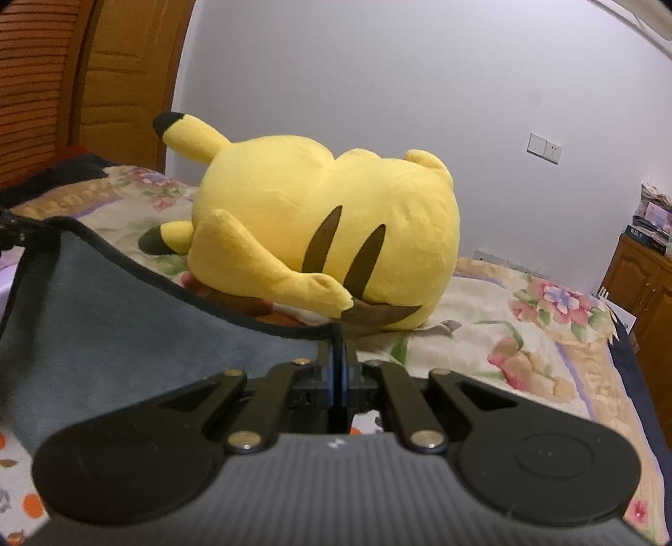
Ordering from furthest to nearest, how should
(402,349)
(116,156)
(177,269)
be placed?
(116,156) > (177,269) > (402,349)

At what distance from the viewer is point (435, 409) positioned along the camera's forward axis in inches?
3.03

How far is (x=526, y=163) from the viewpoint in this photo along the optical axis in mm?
1162

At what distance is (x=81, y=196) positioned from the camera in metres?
0.527

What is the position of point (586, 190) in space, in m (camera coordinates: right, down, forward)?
(1.198, -0.403, 1.100)

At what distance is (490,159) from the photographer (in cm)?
121.1

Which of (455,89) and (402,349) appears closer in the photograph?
(402,349)

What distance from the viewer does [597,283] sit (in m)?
1.229

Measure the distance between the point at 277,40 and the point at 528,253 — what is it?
164.3cm

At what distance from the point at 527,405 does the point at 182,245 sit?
1.747 feet

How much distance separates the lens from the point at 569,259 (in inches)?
49.10

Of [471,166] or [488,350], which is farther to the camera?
[471,166]

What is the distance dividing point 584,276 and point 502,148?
79.7 cm

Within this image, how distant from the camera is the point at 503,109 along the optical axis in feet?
3.620

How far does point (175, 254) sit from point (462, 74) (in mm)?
1345

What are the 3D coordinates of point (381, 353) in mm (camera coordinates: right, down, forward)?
(58, 102, 393)

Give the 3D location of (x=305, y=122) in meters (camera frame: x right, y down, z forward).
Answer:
(-0.155, -0.733, 1.373)

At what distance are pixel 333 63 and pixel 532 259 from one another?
1344mm

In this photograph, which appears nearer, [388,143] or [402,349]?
[402,349]

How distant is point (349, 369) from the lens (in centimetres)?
10.3

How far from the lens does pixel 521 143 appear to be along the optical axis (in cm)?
113.7

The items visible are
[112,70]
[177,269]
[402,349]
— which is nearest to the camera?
[402,349]

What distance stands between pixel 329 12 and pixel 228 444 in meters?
1.683
